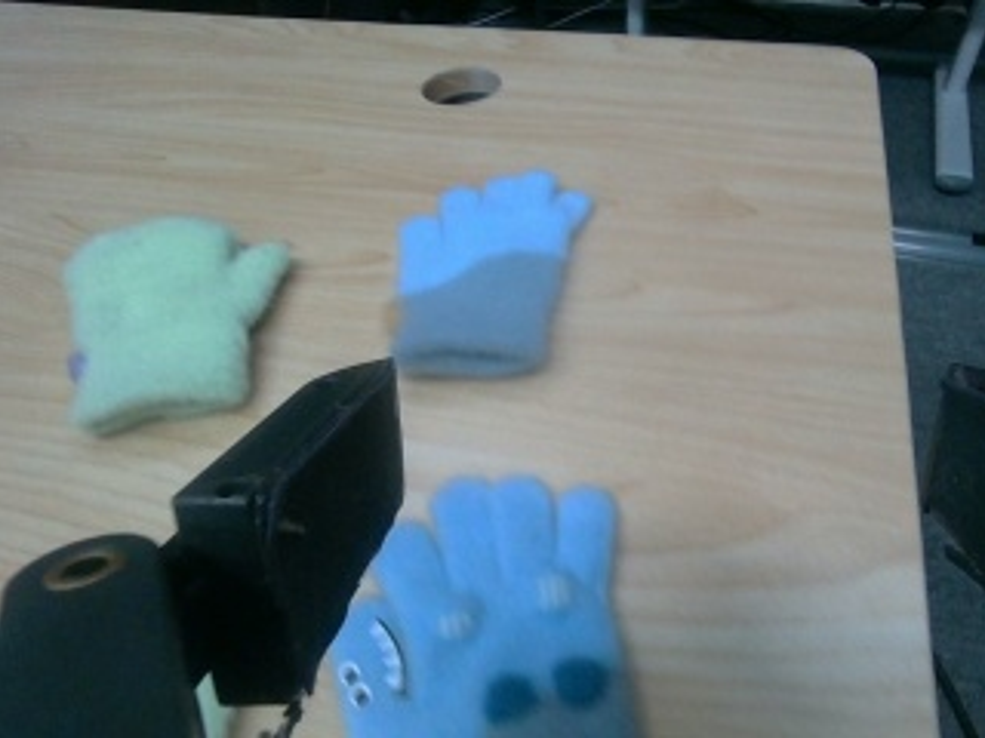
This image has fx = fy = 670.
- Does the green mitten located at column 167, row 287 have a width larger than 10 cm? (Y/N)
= N.
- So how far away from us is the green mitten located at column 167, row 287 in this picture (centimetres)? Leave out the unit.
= 26.8
